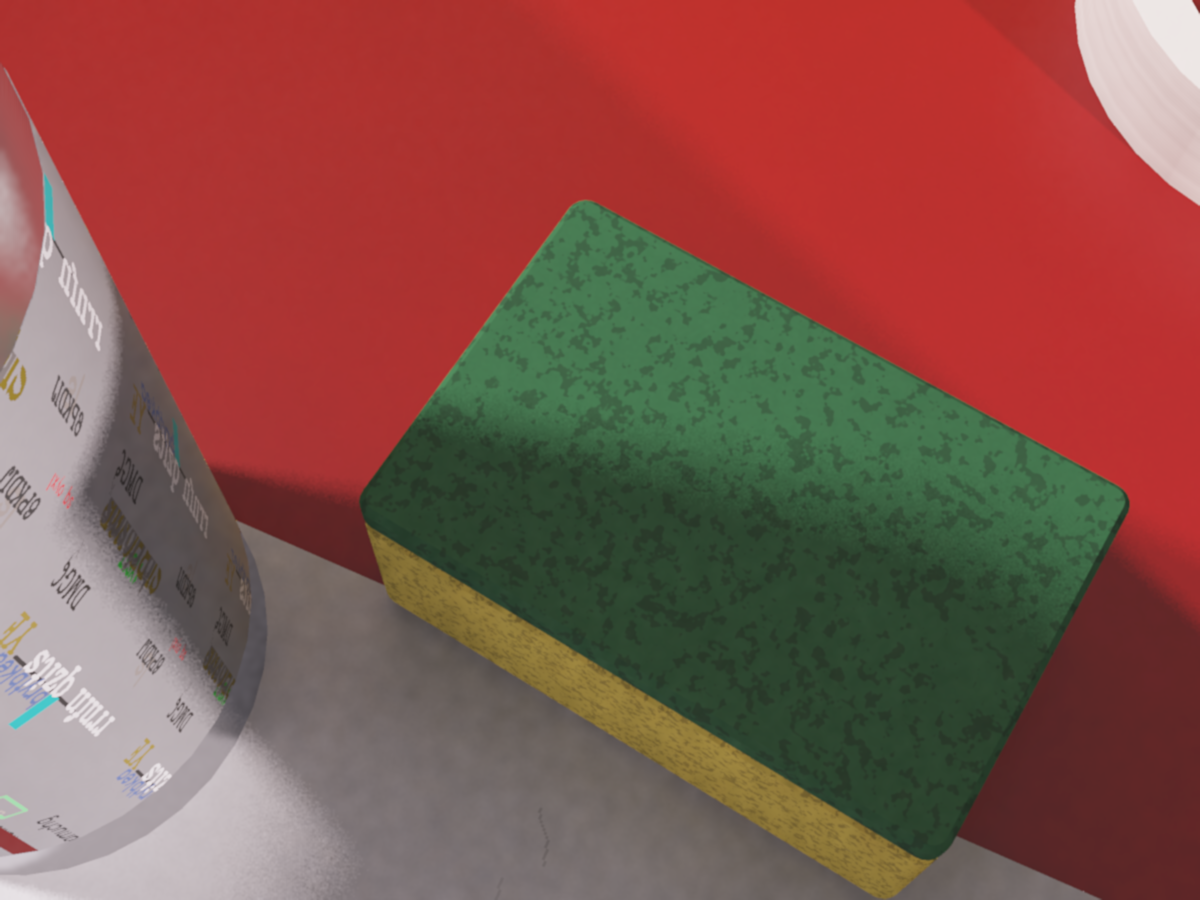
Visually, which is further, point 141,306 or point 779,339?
point 141,306

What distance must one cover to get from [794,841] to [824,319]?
89 mm

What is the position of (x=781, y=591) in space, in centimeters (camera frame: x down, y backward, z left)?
(1.9, -22.5, -2.4)

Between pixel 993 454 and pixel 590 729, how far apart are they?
7.4 cm

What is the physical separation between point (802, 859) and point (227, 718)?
8.7cm

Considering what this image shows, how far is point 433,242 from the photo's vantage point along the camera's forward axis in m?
0.291

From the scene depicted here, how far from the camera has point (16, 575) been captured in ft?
0.544

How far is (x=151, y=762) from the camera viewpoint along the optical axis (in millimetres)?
228

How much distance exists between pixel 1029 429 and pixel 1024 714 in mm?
48

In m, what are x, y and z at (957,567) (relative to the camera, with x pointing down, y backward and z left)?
(0.016, -0.226, -0.048)

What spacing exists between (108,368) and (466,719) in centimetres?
10.3

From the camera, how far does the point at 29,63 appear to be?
305 mm

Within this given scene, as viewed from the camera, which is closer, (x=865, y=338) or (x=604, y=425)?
(x=604, y=425)

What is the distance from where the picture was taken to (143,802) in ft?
0.780

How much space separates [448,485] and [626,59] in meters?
0.111

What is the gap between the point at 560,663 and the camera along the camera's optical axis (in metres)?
0.236

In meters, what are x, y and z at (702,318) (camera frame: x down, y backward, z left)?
(-0.019, -0.241, -0.015)

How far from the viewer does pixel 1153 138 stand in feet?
0.966

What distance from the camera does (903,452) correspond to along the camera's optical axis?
23.3 cm

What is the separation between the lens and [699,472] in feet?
0.758
